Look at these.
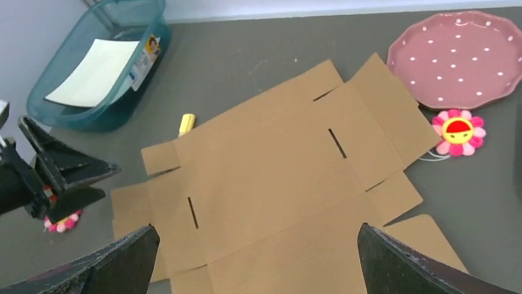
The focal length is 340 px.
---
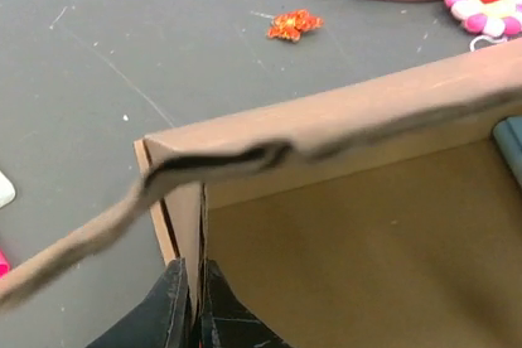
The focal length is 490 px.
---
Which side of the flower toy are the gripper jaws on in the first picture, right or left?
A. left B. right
A.

